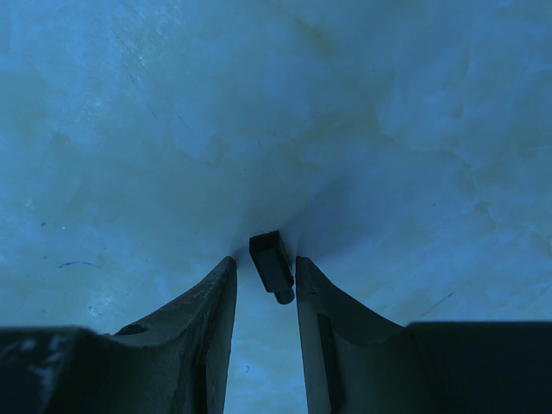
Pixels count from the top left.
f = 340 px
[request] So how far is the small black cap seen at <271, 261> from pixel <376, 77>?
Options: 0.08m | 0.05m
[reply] 0.08m
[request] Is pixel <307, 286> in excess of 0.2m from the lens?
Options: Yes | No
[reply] No
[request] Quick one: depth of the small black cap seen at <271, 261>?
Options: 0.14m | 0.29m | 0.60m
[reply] 0.14m
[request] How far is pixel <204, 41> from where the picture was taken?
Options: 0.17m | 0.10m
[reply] 0.10m
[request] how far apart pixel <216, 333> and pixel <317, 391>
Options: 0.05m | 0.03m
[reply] 0.03m
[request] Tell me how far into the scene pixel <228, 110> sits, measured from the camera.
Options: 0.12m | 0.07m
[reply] 0.12m
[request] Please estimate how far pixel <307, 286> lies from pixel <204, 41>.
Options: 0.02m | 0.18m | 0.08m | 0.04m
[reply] 0.08m
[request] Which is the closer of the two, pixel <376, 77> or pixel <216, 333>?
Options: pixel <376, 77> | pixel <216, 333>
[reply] pixel <216, 333>
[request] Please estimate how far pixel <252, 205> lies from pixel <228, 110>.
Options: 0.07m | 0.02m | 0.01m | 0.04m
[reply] 0.04m
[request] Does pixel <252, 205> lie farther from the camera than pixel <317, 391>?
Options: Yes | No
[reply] Yes
